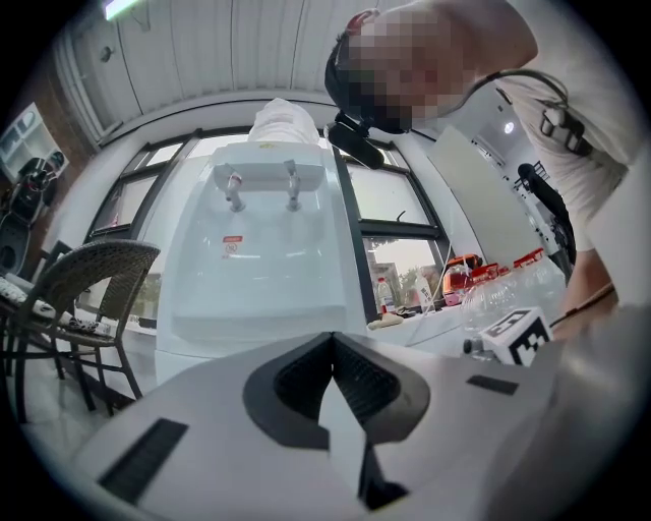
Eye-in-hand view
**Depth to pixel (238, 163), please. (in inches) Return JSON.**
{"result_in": 10.2}

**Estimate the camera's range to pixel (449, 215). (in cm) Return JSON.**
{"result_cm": 114.4}

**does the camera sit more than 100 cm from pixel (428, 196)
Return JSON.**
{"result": true}

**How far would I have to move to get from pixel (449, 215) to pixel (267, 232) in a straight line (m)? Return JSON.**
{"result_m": 1.527}

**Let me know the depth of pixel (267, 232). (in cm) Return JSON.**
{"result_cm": 25.2}

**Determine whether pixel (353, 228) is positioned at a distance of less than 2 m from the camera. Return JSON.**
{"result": true}

